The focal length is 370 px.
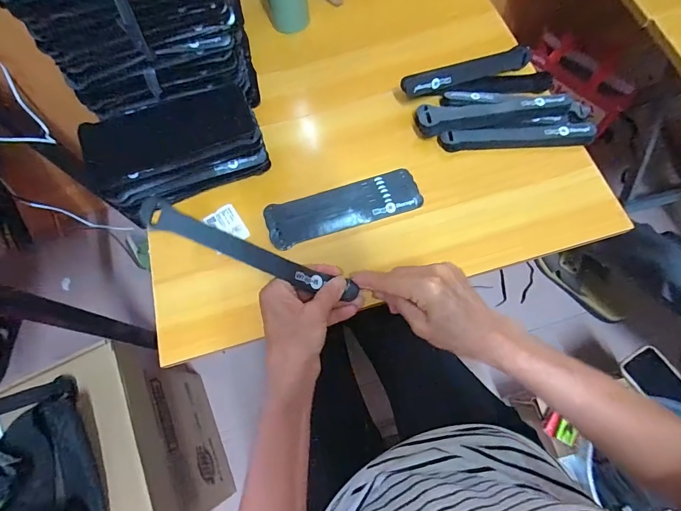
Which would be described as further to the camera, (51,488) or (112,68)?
(51,488)

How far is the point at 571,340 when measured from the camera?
0.905m

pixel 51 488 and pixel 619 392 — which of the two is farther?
pixel 51 488

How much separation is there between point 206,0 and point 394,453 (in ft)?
1.793

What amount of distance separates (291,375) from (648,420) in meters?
0.290

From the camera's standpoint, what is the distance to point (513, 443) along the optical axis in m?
0.408

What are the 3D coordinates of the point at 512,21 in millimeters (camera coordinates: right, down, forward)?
(398, -542, 856)

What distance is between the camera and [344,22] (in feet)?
2.135

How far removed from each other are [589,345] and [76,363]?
106.6 cm

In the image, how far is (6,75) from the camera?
660 mm

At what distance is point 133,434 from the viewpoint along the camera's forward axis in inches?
21.38

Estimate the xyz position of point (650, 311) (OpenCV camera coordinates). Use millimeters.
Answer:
(730, 133, 870)

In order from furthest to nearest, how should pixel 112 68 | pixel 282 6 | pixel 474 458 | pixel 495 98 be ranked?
pixel 282 6, pixel 495 98, pixel 112 68, pixel 474 458

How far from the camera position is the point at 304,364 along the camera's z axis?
29.4 centimetres

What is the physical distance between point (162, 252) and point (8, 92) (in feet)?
1.607

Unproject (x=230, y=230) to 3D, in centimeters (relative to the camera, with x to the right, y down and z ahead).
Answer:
(-14.5, -3.4, 48.9)

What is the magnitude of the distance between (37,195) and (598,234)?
1073mm

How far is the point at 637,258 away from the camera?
65.4cm

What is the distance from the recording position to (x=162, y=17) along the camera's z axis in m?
0.410

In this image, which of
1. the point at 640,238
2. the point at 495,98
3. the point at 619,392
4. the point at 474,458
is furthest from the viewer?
the point at 640,238

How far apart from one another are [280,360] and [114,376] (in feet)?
1.401

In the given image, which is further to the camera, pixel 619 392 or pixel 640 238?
pixel 640 238

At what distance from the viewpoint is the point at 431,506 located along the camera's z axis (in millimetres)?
296
